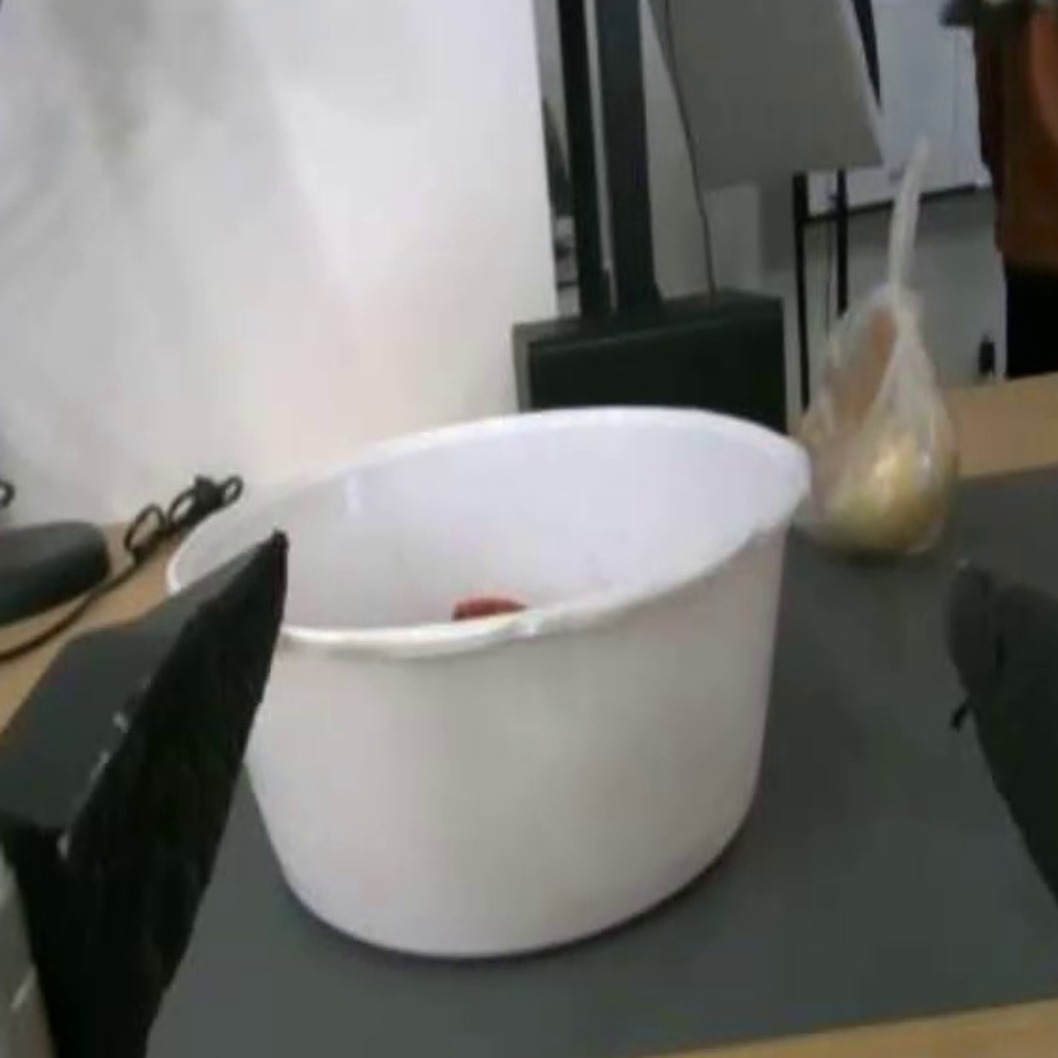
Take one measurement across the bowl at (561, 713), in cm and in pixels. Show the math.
Physical size: about 21.6 cm
Edge pixels: (451, 429), (638, 912)
Apparent size = sqrt((638 - 451)^2 + (912 - 429)^2) = 518 px
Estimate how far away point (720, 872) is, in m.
0.312
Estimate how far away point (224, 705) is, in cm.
11.4
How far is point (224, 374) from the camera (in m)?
0.823
